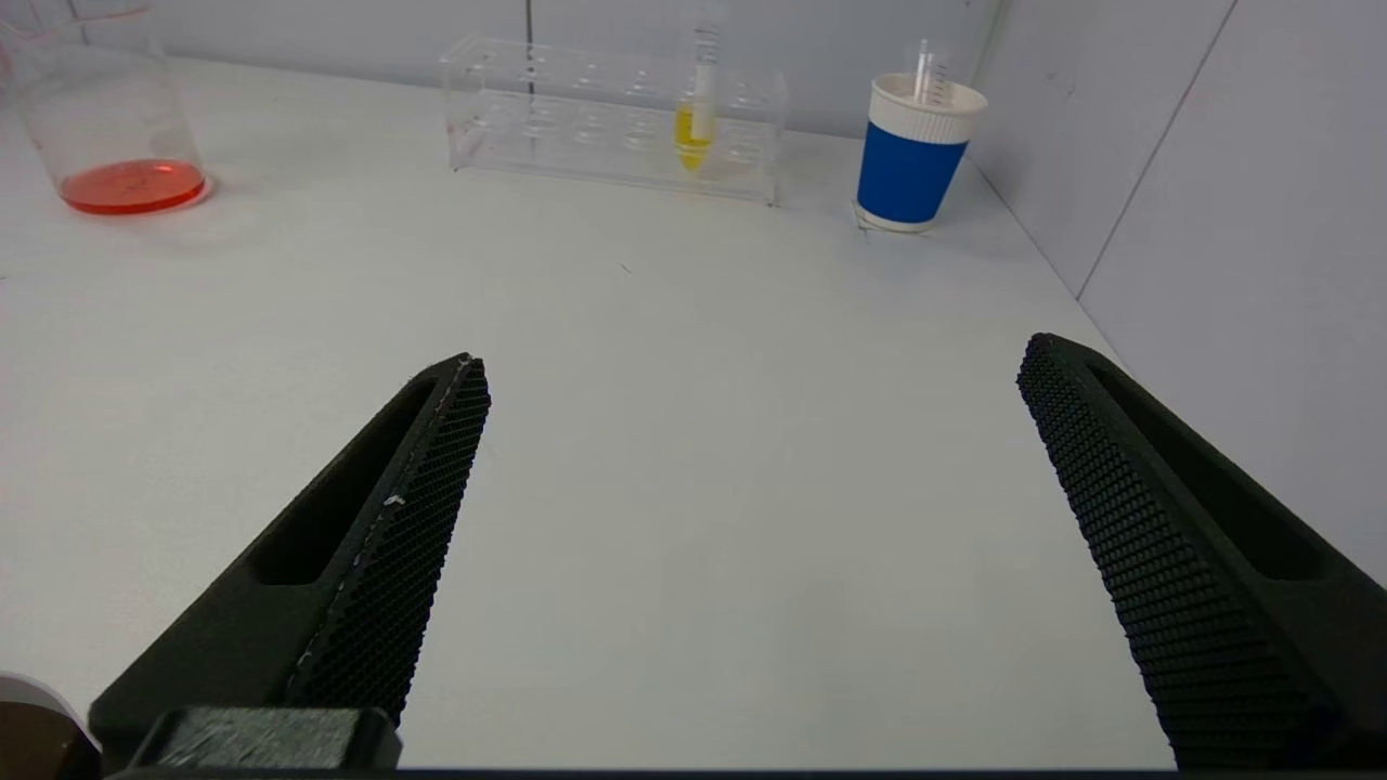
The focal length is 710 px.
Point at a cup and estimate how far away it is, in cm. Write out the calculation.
Position in the image: (917, 131)
Edges: (910, 232), (928, 103)
Apparent span = sqrt((928 - 910)**2 + (232 - 103)**2) = 130 px
True span ~ 9.0 cm
Depth = focal length * true span / apparent span = 710 * 9.0 / 130 = 49.2 cm
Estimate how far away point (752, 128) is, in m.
0.57
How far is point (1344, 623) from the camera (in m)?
0.07
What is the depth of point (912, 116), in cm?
45.2
